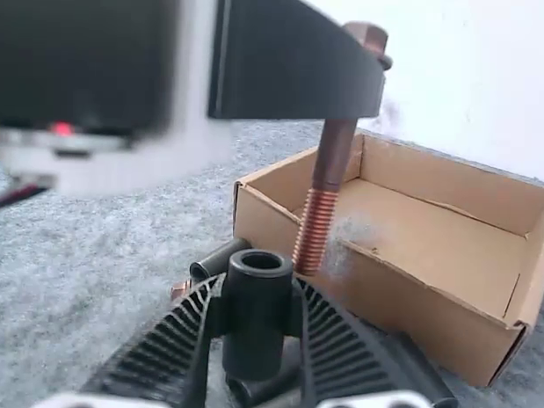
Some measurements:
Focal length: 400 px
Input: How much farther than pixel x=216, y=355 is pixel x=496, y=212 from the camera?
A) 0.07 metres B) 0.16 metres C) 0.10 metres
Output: C) 0.10 metres
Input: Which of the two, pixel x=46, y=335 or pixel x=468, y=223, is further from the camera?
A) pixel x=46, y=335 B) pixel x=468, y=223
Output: B) pixel x=468, y=223
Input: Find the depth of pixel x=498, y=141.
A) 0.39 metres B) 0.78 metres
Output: A) 0.39 metres
